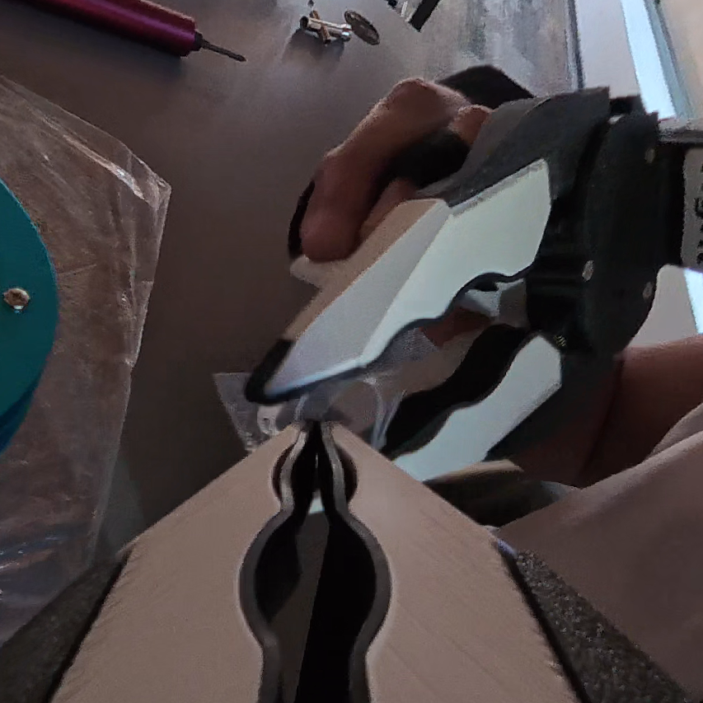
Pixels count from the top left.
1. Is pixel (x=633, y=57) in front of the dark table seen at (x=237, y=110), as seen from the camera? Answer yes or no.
No
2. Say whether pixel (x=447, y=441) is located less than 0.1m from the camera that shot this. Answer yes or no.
No
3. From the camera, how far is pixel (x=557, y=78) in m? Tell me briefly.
From where the picture was taken, pixel (x=557, y=78) is about 3.73m away.
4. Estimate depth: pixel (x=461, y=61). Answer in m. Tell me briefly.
From the lens, pixel (x=461, y=61) is about 3.07m away.
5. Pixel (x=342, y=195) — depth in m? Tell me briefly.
The distance between the lens and pixel (x=342, y=195) is 0.22m.
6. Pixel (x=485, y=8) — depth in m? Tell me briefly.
In this image, the depth of pixel (x=485, y=8) is roughly 3.67m.
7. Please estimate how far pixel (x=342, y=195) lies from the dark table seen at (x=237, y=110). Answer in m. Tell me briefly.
distance from pixel (x=342, y=195) to the dark table seen at (x=237, y=110) is roughly 0.25m
